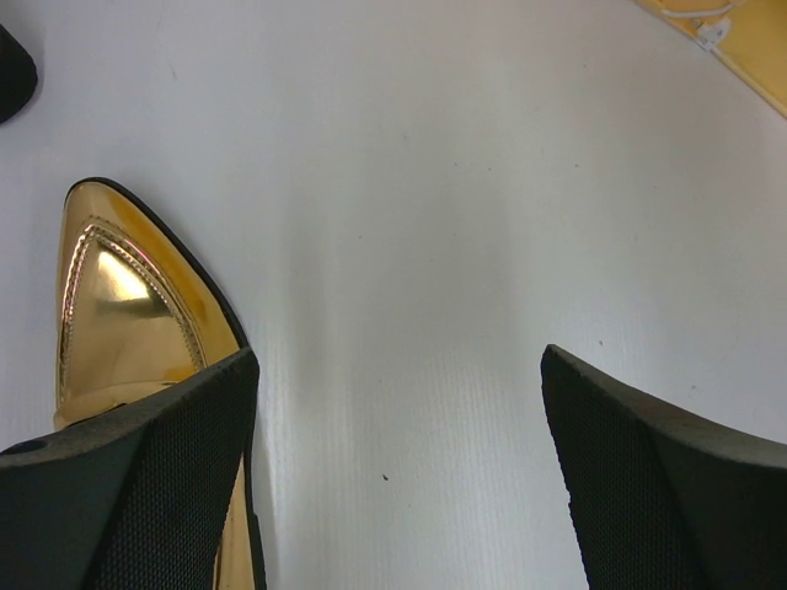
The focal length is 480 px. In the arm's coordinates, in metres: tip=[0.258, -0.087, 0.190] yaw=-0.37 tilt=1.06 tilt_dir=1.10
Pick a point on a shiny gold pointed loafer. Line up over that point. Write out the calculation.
Shiny gold pointed loafer: at (145, 318)
Going straight down, the gripper lands at: (353, 370)
Gap right in the picture ≈ -0.119 m
Gap up in the picture ≈ 0.027 m
Picture right, in the arm's axes = (cos(yaw), sin(yaw)) = (cos(-0.37), sin(-0.37)) = (0.932, -0.362)
Picture up, in the arm's axes = (-sin(yaw), cos(yaw)) = (0.362, 0.932)
Move = gap right · picture right + gap up · picture up = -0.119 · (0.932, -0.362) + 0.027 · (0.362, 0.932) = (-0.101, 0.068) m
New position = tip + move = (0.258, -0.087) + (-0.101, 0.068) = (0.157, -0.019) m
Length of the move = √((-0.101)² + 0.068²) = 0.122 m
Lined up before moving (within 0.02 m)? 0.122 ≥ 0.02, so no
